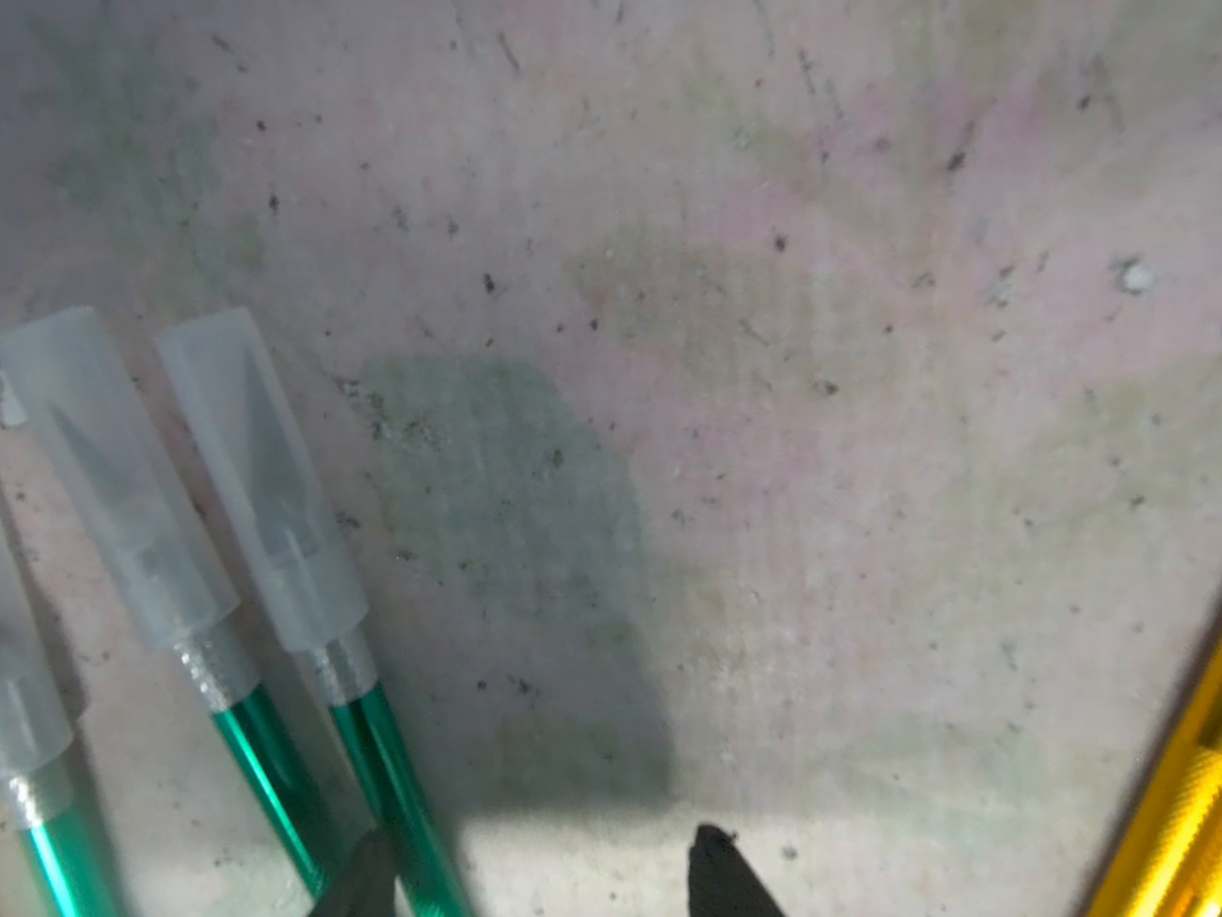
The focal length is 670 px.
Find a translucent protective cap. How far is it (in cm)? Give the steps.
Position in the image: (215, 354)
Edges: (200, 320), (330, 640)
Apparent size = sqrt((330 - 200)^2 + (640 - 320)^2) = 345 px
Physical size ≈ 4.1 cm
Distance = focal length * physical size / apparent size = 670 * 4.1 / 345 = 8.0 cm
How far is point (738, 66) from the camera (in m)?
0.08
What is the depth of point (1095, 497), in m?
0.09
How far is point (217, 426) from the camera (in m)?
0.08
